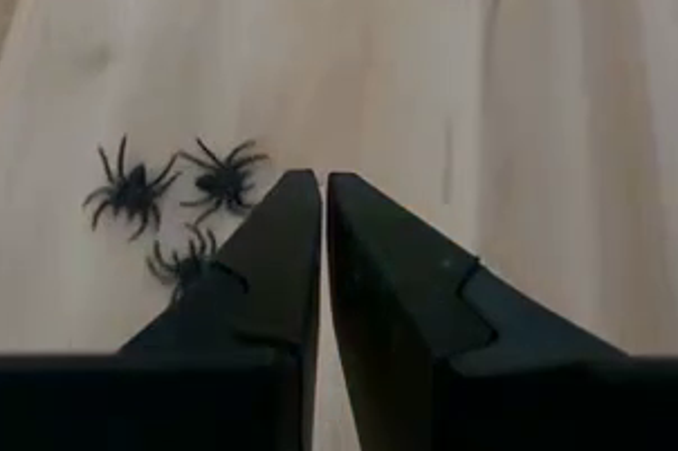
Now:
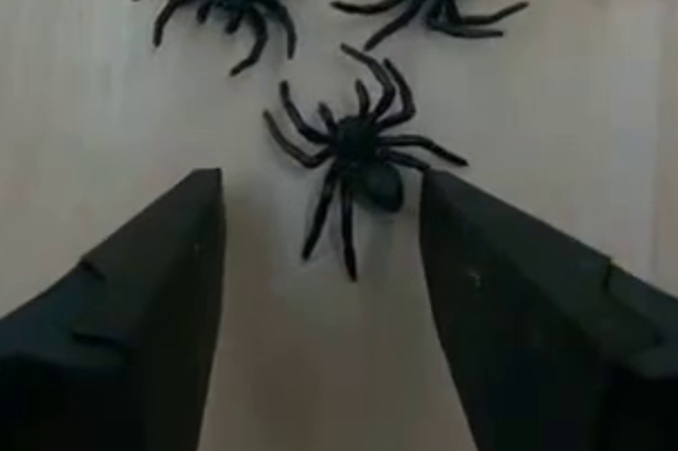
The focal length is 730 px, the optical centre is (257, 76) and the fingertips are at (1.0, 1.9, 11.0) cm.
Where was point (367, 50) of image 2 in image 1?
[196, 224]
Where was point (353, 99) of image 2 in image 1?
[187, 249]
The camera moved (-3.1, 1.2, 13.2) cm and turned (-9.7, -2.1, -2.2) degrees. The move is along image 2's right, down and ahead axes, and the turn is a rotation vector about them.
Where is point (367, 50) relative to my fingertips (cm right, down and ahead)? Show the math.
In image 1: (196, 224)
Lens distortion: small
With the camera's turn undone = (196, 224) rotated by (9.7, 2.1, 2.2) degrees = (221, 96)
Shift in x = 221 - 367 = -146 px
Pixels from centre = 221 - 257 = -36 px
Depth = (focal length * move right - pixels from centre * move ahead) / shift = (730 * (-3.1) - (-36) * 13.2) / (-146) = (-2263 - (-475.2)) / (-146) = -1787.8 / (-146) = 12.2 cm
Right of the camera = (x - centre x) * depth / focal length = (367 - 257) * 12.2 / 730 = 1.8 cm
Down from the camera = (y - centre y) * depth / focal length = (50 - 76) * 12.2 / 730 = -0.4 cm
Offset = (right, down, depth) - fingertips = (1.8, -0.4, 12.2) - (1.0, 1.9, 11.0) = (0.8, -2.3, 1.2) cm
Between the fingers? no
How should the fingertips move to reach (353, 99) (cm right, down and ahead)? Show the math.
In image 1: (187, 249)
Lens distortion: small
With the camera's turn undone = (187, 249) rotated by (9.7, 2.1, 2.2) degrees = (211, 120)
Shift in x = 211 - 353 = -142 px
Pixels from centre = 211 - 257 = -46 px
Depth = (focal length * move right - pixels from centre * move ahead) / shift = (730 * (-3.1) - (-46) * 13.2) / (-142) = (-2263 - (-607.2)) / (-142) = -1655.8 / (-142) = 11.7 cm
Right of the camera = (x - centre x) * depth / focal length = (353 - 257) * 11.7 / 730 = 1.5 cm
Down from the camera = (y - centre y) * depth / focal length = (99 - 76) * 11.7 / 730 = 0.4 cm
Offset = (right, down, depth) - fingertips = (1.5, 0.4, 11.7) - (1.0, 1.9, 11.0) = (0.5, -1.5, 0.7) cm
Between the fingers? maybe
